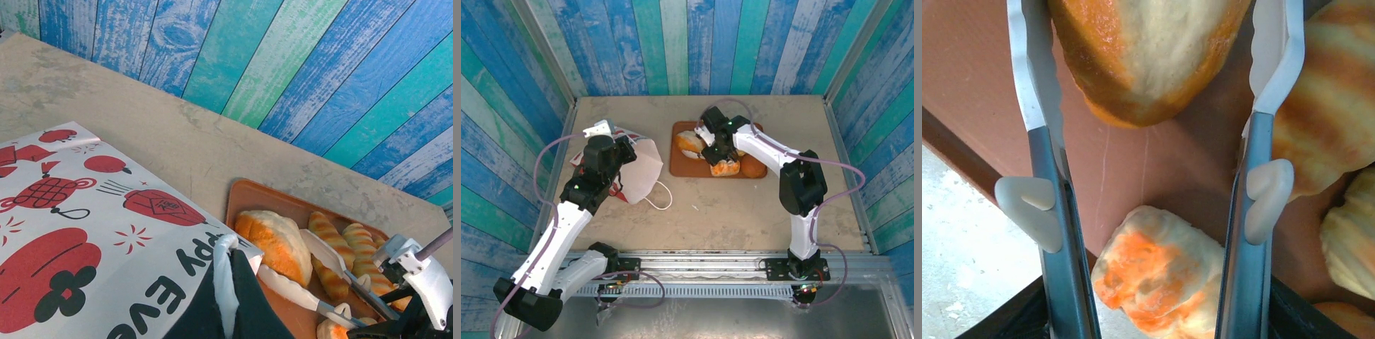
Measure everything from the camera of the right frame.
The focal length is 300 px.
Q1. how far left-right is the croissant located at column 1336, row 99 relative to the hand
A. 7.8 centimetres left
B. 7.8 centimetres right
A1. B

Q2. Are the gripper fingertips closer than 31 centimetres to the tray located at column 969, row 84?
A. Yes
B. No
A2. A

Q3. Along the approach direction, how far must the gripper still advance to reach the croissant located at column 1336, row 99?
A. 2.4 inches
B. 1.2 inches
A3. A

